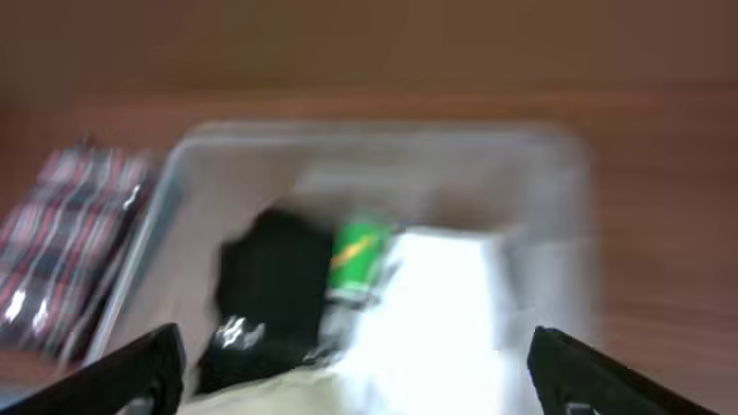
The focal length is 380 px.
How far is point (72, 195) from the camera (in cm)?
38.5
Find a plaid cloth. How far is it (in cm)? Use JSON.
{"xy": [60, 231], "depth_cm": 37.2}
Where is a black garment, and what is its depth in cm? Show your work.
Position in the image: (275, 263)
Opposite edges: (252, 380), (286, 212)
Size in pixels = sqrt((286 - 252)^2 + (380 - 212)^2) = 171 px
Actual size ≈ 13.0 cm
Depth = focal length * actual size / size in pixels = 380 * 13.0 / 171 = 28.9 cm
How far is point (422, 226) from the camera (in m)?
0.313
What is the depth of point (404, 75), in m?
0.414
